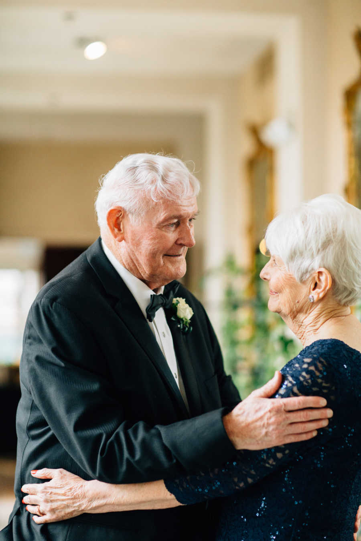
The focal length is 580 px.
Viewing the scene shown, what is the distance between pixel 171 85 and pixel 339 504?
234 inches

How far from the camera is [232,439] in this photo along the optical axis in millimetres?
1359

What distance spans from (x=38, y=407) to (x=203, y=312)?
72cm

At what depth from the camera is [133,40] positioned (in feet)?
18.3

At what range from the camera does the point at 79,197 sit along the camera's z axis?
8188mm

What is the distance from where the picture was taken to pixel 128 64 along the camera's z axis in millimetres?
6227

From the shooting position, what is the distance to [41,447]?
1.58m

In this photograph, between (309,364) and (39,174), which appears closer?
(309,364)

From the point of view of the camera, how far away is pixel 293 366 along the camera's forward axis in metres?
1.40

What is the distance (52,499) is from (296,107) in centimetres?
365

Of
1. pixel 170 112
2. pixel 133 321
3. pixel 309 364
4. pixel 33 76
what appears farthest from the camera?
pixel 170 112

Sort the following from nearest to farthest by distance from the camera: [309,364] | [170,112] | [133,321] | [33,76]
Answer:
[309,364]
[133,321]
[33,76]
[170,112]

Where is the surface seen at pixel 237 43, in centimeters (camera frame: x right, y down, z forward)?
(56, -223, 573)

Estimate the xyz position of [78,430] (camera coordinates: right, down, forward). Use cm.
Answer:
(-25, 39, 141)

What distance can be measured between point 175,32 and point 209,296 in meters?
3.53

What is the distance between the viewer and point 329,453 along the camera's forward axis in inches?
54.9

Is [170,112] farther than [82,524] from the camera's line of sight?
Yes

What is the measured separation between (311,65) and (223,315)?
8.72 ft

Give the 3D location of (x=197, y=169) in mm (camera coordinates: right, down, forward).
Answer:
(230, -1398, 8039)

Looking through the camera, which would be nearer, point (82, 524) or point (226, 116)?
point (82, 524)

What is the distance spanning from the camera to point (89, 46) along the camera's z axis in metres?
4.66

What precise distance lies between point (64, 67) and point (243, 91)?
6.61 feet

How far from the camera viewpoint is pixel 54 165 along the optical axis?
8172 mm
